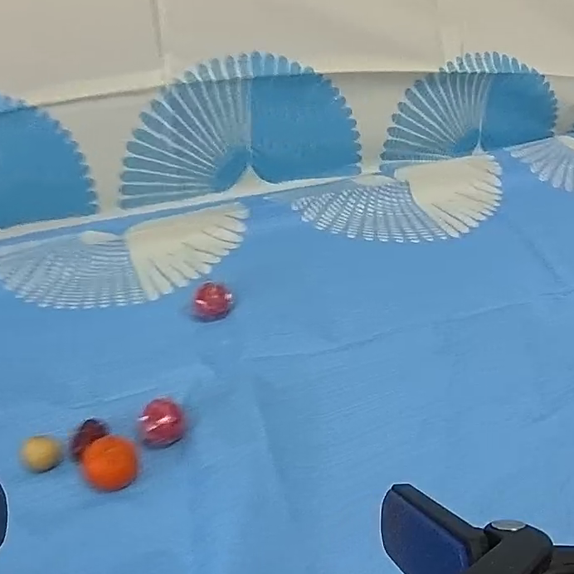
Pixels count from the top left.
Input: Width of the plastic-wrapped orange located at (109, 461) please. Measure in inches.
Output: 1.5in
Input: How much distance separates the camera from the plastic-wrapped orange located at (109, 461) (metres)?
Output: 0.395m
